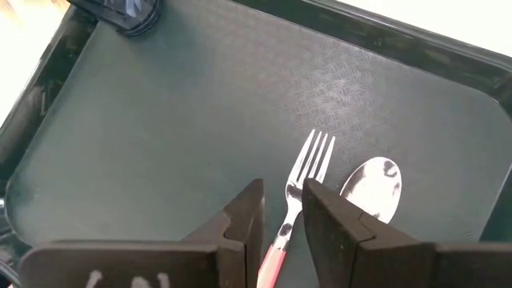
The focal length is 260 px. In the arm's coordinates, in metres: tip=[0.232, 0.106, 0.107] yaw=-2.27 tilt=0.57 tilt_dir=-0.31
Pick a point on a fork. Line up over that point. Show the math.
Fork: pixel (308, 163)
Spot straight below the gripper: (302, 189)
Error right in the image ≈ 0.005 m
Error up in the image ≈ 0.022 m
Image right, in the arm's axes = (cos(yaw), sin(yaw)) = (cos(-2.27), sin(-2.27)) = (-0.644, -0.765)
Image up, in the arm's axes = (-sin(yaw), cos(yaw)) = (0.765, -0.644)
Move = error right × image right + error up × image up = 0.005 × (-0.644, -0.765) + 0.022 × (0.765, -0.644) = (0.014, -0.018) m
Goal = tip + move = (0.232, 0.106) + (0.014, -0.018) = (0.246, 0.088) m
Distance to move = √(0.014² + (-0.018)²) = 0.023 m
Lined up already (within 0.02 m)? 0.023 ≥ 0.02, so no
